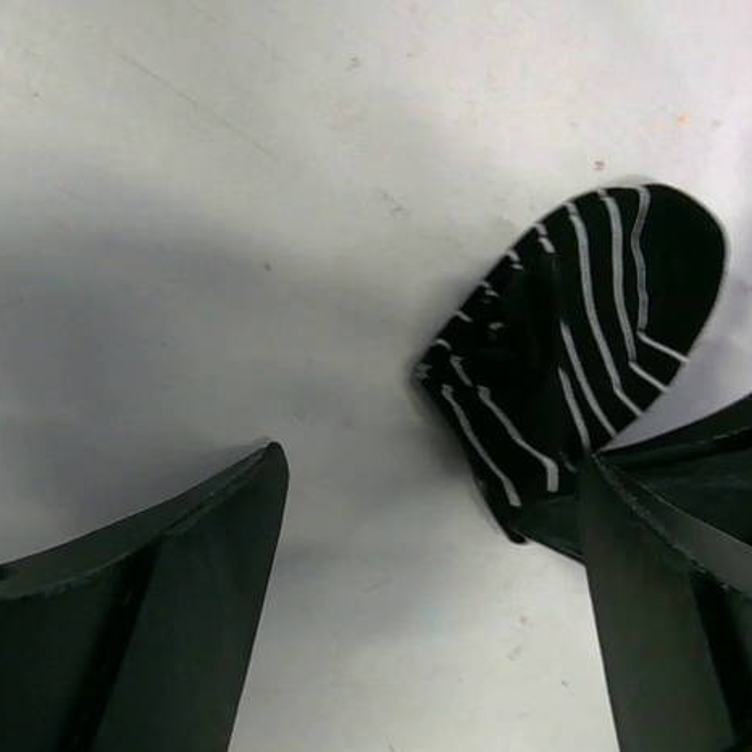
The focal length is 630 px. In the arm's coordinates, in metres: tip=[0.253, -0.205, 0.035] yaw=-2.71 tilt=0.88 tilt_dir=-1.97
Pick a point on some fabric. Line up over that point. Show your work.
Fabric: pixel (581, 323)
Going straight down, the gripper lands at: (365, 431)
Error right in the picture ≈ 0.074 m
Error up in the picture ≈ 0.021 m
Picture right, in the arm's axes = (cos(yaw), sin(yaw)) = (cos(-2.71), sin(-2.71)) = (-0.908, -0.418)
Picture up, in the arm's axes = (-sin(yaw), cos(yaw)) = (0.418, -0.908)
Move = error right × picture right + error up × picture up = 0.074 × (-0.908, -0.418) + 0.021 × (0.418, -0.908) = (-0.058, -0.050) m
Target = tip + move = (0.253, -0.205) + (-0.058, -0.050) = (0.195, -0.255) m
Length of the move = √((-0.058)² + (-0.050)²) = 0.077 m
Lined up already (within 0.02 m)? 0.077 ≥ 0.02, so no
